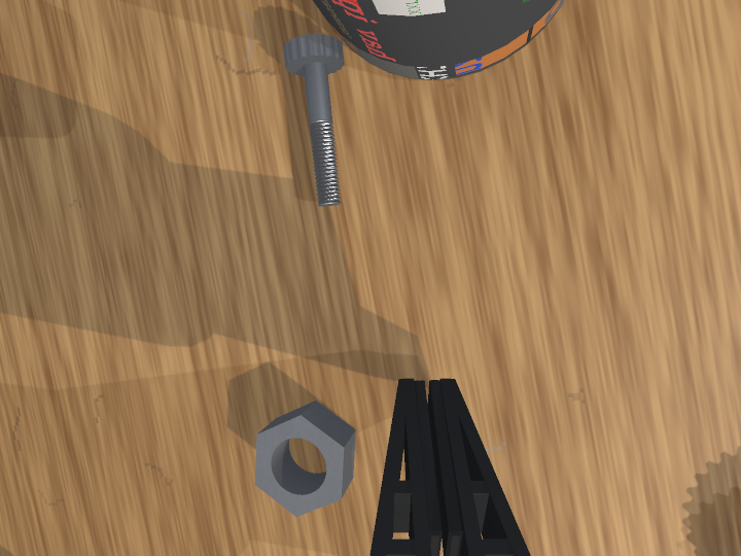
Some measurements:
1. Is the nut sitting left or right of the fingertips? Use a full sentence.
Relative to the end effector, the nut falls on the left.
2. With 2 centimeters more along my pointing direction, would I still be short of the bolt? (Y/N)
Y.
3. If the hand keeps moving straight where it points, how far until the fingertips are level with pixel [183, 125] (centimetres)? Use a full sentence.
Along where the gripper points, the separation between its tips and pixel [183, 125] is 4.4 centimeters.
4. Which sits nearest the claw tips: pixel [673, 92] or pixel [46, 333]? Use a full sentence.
Checking pixel [673, 92] against pixel [46, 333], the one nearer my gripper is pixel [673, 92].
